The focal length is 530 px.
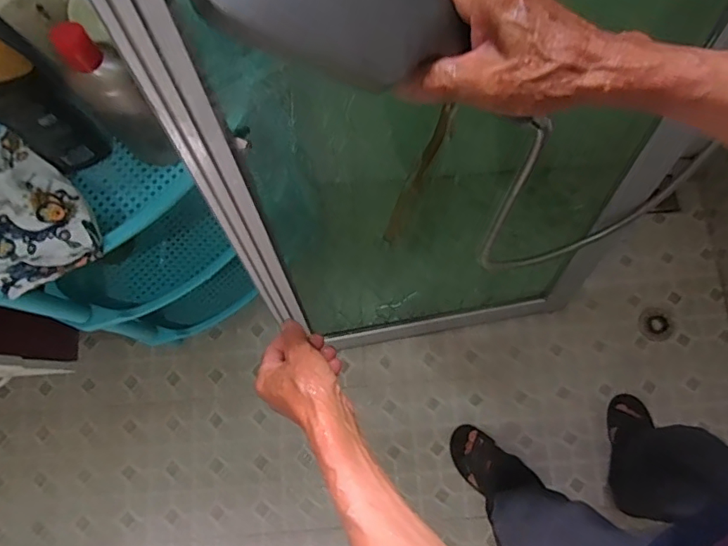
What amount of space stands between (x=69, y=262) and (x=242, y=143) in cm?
22.5

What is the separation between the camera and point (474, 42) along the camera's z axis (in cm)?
31.9

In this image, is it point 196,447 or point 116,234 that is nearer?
point 116,234

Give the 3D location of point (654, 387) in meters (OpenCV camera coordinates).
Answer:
(0.674, 0.265, 1.231)

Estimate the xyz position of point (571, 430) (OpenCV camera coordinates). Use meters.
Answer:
(0.474, 0.359, 1.213)

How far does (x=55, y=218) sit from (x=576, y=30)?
53.0cm

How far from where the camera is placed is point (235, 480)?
1.203 meters

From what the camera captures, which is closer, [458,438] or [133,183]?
[133,183]

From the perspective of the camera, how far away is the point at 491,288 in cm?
126.3

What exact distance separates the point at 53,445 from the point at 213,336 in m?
0.431

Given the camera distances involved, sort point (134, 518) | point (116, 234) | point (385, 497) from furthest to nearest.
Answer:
point (134, 518) > point (116, 234) > point (385, 497)

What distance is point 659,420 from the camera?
1.204 m

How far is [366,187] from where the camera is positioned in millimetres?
1362

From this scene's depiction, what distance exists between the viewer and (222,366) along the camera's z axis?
49.58 inches

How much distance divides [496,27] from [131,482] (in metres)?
1.248

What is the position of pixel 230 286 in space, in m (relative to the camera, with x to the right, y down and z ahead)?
(-0.307, 0.030, 1.217)

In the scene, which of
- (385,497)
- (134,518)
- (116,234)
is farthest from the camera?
(134,518)

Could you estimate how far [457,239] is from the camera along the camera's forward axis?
1354mm

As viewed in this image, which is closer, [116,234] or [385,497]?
[385,497]

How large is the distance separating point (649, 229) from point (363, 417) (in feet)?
2.775

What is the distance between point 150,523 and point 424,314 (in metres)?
0.775

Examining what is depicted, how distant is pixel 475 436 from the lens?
1.191 metres

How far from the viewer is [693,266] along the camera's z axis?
129.8 centimetres
